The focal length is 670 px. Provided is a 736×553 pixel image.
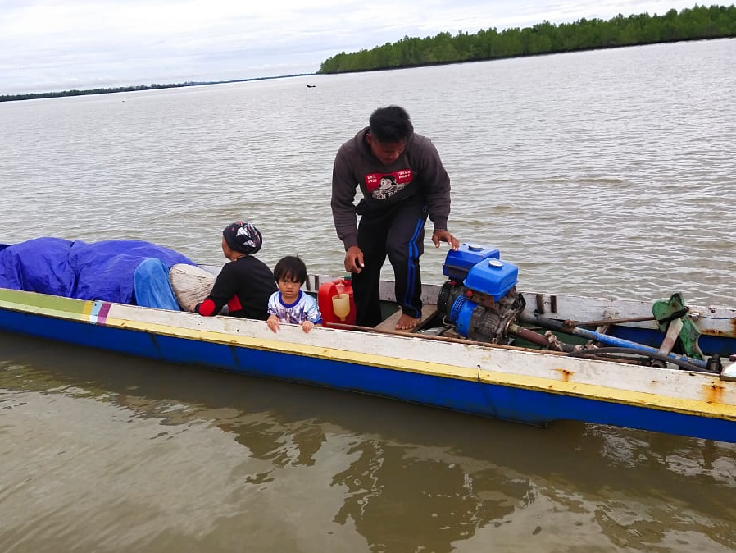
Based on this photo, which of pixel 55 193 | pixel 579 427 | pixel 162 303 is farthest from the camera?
pixel 55 193

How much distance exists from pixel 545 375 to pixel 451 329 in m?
1.15

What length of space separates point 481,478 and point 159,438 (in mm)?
2377

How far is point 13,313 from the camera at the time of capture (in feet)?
21.5

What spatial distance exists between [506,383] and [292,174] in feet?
46.3

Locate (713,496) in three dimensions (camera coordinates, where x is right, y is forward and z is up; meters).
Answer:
(1.96, 3.95, -1.26)

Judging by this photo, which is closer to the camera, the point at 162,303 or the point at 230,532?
the point at 230,532

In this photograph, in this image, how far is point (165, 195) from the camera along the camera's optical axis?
1594cm

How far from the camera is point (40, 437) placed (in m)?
4.97

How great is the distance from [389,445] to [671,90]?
101 ft

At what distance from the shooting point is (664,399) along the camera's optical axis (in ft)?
13.0

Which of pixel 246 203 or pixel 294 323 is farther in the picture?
pixel 246 203

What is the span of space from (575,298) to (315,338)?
6.77 feet

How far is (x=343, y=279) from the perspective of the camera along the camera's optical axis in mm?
6054

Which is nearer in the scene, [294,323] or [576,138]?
[294,323]

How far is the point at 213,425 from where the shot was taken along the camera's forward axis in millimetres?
5047

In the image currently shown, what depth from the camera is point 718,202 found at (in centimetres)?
1102

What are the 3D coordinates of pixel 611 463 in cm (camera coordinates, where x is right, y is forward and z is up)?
(152, 429, -118)

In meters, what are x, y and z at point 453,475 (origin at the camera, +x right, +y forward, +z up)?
(0.54, 4.23, -1.25)

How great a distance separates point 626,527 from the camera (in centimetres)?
372

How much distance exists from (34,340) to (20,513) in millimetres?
3247

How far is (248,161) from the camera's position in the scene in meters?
21.1

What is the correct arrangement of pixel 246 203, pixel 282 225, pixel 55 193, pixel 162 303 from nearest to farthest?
pixel 162 303, pixel 282 225, pixel 246 203, pixel 55 193
